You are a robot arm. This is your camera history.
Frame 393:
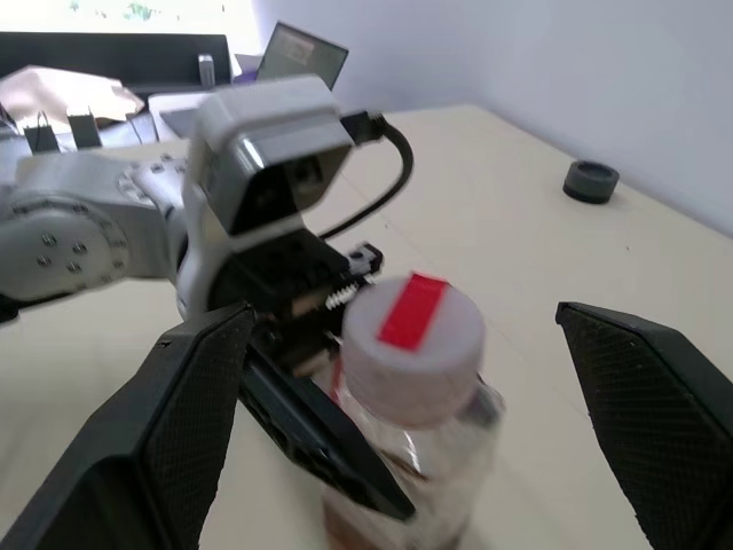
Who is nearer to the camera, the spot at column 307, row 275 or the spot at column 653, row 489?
the spot at column 653, row 489
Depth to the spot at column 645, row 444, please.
7.2 centimeters
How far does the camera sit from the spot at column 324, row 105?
15.0 centimeters
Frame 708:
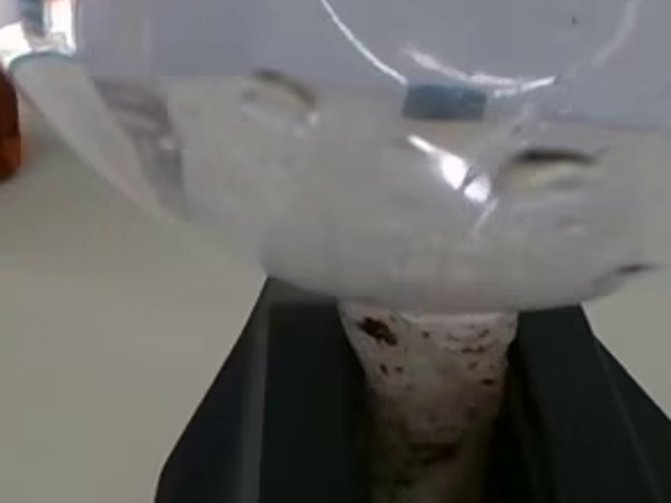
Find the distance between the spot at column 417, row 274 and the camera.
6.1 centimeters
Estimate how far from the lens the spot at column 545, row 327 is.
7.1 centimeters
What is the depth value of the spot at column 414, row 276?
6.2 centimeters
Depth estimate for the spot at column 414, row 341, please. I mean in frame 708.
6.5 centimeters
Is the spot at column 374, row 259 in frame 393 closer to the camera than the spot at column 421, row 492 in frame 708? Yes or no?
no
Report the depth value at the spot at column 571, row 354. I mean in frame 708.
6.9 centimeters
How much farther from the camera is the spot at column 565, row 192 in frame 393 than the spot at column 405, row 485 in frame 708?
54.9 centimeters
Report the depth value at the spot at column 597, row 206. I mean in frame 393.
60.1 centimeters
